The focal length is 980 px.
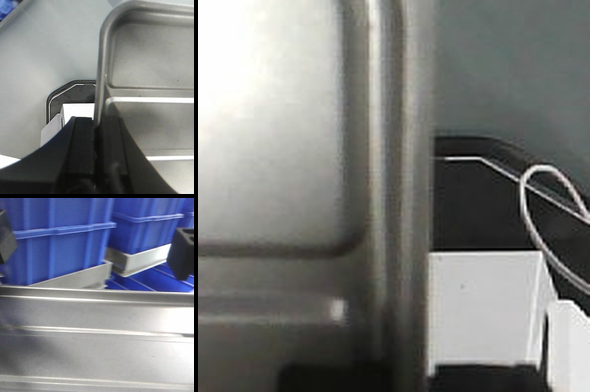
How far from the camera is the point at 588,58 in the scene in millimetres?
1007

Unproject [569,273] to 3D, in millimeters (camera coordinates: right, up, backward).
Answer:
(180, -80, -1014)

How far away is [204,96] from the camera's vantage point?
11.2cm

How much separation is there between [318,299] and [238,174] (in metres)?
0.016

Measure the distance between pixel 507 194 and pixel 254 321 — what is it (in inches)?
37.12

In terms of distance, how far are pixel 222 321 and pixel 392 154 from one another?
0.089 ft

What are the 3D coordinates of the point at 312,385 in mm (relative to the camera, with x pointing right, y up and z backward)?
(-9, -20, -104)

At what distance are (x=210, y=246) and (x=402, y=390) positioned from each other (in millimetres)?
26

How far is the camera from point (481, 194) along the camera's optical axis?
3.417ft

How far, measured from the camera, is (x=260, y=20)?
0.111 meters

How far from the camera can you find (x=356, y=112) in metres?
0.114

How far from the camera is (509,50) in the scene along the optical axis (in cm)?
104.3

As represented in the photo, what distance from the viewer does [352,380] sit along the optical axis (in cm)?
10.8

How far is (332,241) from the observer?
0.106 metres

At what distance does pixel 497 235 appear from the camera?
1.027 metres

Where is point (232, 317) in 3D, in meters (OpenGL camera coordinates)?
(-0.018, -0.014, -0.111)
